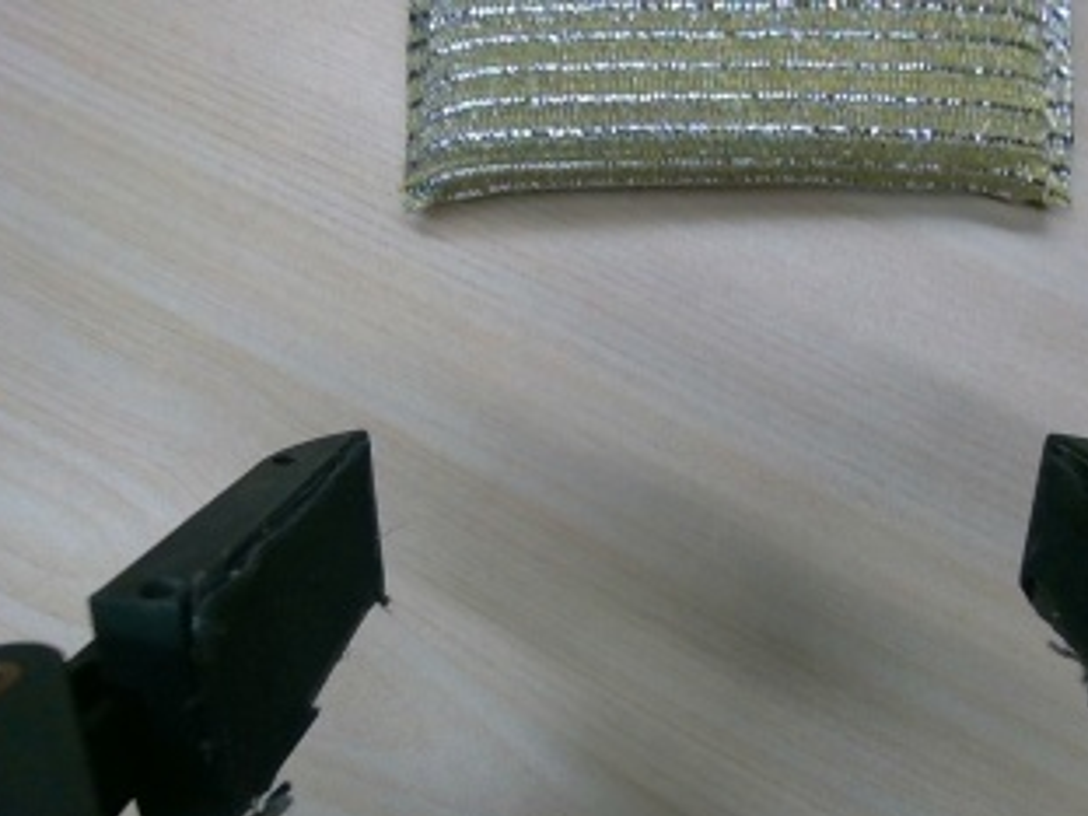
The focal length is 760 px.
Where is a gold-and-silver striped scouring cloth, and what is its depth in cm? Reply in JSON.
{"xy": [578, 96], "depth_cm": 14.0}
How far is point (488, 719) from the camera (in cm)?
13.9
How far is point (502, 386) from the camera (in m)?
0.150
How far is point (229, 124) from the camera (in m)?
0.160
